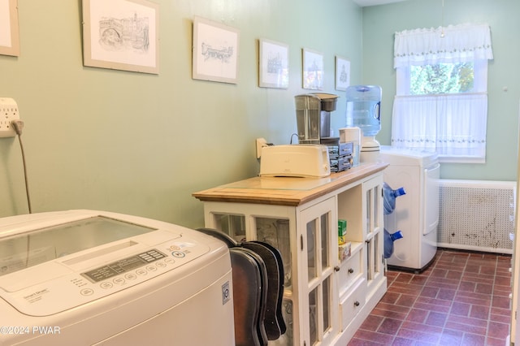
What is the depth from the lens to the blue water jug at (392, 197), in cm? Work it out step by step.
Edges: (386, 182), (386, 214)
Actual size parallel to the image plane ≈ 26.3 cm
Size in pixels = 214 - 182 = 32 px
Focal length ≈ 420 px
Distance = focal length · actual size / size in pixels = 420 · 26.3 / 32 = 345.2 cm
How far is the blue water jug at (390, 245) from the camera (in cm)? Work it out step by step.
Edges: (385, 229), (384, 259)
Actual size parallel to the image plane ≈ 24.7 cm
Size in pixels = √((385 - 384)² + (259 - 229)²) = 30 px
Distance = focal length · actual size / size in pixels = 420 · 24.7 / 30 = 345.8 cm
